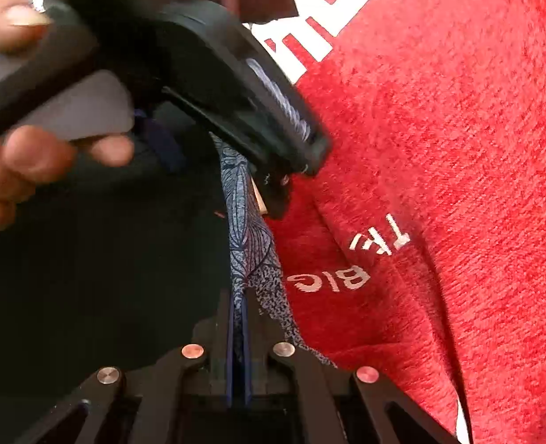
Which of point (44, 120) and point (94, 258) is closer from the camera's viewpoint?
point (44, 120)

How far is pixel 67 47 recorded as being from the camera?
0.064m

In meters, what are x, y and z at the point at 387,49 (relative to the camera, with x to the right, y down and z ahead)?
(0.116, -0.162, 0.205)

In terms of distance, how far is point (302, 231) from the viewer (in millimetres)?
265

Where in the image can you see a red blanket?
(485, 148)

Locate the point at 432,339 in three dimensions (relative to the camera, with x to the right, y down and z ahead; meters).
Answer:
(0.131, 0.090, 0.175)

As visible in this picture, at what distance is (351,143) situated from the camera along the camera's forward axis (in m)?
0.254

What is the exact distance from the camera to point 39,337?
11.0 centimetres

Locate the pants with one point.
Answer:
[254, 254]

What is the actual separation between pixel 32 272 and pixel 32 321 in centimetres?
3.5

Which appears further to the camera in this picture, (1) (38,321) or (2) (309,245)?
(2) (309,245)

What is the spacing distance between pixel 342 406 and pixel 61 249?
0.617ft

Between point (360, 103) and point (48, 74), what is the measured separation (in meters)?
0.246

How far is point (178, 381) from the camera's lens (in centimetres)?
6.2

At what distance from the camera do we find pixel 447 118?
0.171 metres

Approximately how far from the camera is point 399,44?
19.5 cm

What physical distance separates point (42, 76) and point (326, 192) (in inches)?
10.25

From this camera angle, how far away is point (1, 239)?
126mm

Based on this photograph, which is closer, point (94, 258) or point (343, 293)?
point (94, 258)
